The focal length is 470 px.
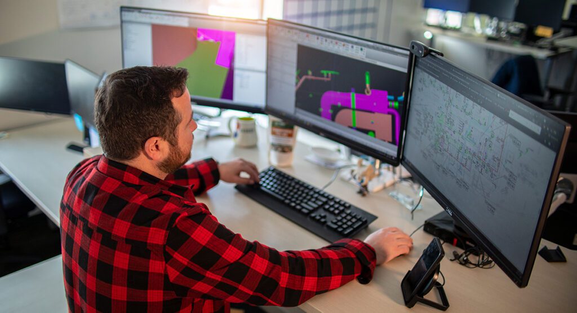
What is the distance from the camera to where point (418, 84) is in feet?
4.34

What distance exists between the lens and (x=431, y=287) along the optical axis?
108 cm

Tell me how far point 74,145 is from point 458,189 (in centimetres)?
159

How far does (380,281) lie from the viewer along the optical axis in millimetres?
1169

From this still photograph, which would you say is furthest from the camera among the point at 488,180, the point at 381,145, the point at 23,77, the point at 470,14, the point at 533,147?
the point at 470,14

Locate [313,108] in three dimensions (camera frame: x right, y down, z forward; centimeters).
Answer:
(9, -17, 166)

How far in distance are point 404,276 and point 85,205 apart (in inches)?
30.2

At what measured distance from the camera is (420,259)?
1149 millimetres

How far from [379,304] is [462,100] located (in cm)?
51

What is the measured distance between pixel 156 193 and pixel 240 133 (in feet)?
3.26

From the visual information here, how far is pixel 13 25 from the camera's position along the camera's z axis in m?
2.12

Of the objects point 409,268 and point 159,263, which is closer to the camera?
point 159,263

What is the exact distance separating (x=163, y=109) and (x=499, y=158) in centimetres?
72

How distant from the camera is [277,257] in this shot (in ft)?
3.44

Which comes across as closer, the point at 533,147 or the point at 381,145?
the point at 533,147

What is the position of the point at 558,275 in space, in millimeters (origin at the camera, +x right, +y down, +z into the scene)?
(689, 303, 1204)

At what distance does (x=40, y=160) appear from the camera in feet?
6.17

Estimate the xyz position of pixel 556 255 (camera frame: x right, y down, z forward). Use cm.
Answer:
(73, 27, 128)

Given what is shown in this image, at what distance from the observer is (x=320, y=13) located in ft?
13.8

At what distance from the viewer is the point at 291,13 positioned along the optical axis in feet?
13.1

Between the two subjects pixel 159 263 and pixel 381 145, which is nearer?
pixel 159 263

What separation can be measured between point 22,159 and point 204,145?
0.72 metres

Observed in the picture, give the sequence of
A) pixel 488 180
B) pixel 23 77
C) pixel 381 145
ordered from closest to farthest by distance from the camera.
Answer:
pixel 488 180, pixel 381 145, pixel 23 77
